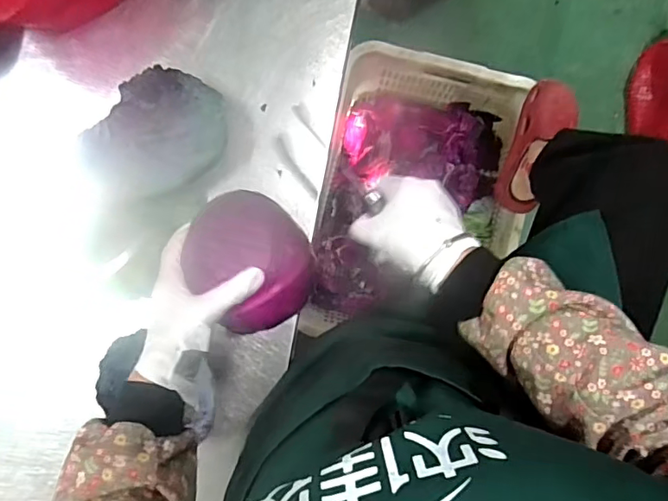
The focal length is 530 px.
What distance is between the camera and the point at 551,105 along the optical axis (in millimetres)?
1042

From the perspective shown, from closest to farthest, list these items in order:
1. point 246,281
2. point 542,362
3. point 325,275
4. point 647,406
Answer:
point 647,406 < point 542,362 < point 246,281 < point 325,275

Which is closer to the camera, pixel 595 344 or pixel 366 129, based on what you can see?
pixel 595 344

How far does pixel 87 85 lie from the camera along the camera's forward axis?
0.619 m

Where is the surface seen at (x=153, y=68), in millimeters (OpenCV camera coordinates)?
(-193, -194, 581)

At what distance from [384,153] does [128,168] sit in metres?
0.711

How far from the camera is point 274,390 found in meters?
0.603

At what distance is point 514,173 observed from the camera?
104.7 cm

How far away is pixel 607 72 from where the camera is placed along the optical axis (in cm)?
139.5

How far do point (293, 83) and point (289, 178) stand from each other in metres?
0.109

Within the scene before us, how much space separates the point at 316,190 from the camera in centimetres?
61.0

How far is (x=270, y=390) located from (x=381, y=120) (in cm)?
82.7

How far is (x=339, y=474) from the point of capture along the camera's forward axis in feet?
0.917

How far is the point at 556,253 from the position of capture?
59.1 cm

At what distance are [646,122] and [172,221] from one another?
1.252m

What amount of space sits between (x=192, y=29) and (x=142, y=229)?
234 millimetres

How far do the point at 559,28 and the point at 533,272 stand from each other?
123.0cm

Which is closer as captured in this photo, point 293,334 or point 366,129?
point 293,334

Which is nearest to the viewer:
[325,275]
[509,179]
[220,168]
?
[220,168]

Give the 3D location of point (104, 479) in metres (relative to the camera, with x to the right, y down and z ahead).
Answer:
(-0.167, 0.167, 0.389)

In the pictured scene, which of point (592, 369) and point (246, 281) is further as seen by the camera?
point (246, 281)

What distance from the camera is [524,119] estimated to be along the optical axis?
1.055 m

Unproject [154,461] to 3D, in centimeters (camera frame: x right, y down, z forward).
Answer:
(-13.7, 16.1, 40.6)
